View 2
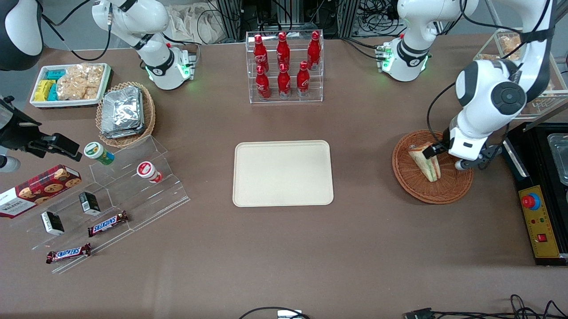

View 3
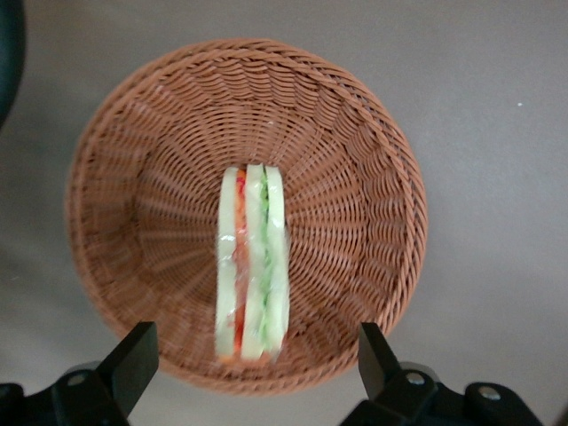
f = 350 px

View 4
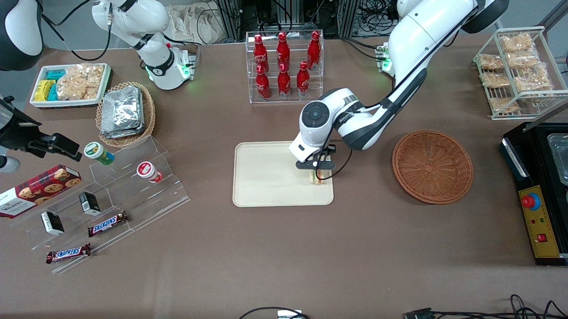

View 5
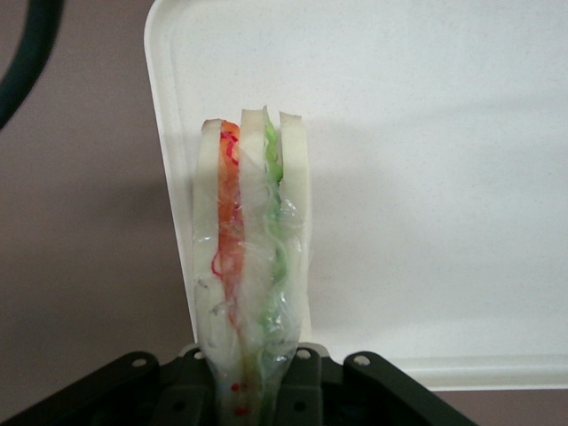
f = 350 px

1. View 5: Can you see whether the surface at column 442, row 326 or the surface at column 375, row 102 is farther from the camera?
the surface at column 442, row 326
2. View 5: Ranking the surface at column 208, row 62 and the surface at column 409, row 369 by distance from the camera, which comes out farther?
the surface at column 409, row 369
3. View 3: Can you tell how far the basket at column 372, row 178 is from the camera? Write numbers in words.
twenty-nine centimetres
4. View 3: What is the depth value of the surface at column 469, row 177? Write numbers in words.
thirty-one centimetres
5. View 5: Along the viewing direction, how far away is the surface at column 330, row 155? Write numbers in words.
twenty-one centimetres
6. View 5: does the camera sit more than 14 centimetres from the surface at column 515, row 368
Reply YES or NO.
YES
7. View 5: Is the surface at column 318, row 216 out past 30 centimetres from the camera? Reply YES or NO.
NO
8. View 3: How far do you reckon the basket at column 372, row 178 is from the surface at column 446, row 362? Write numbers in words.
twenty-one centimetres
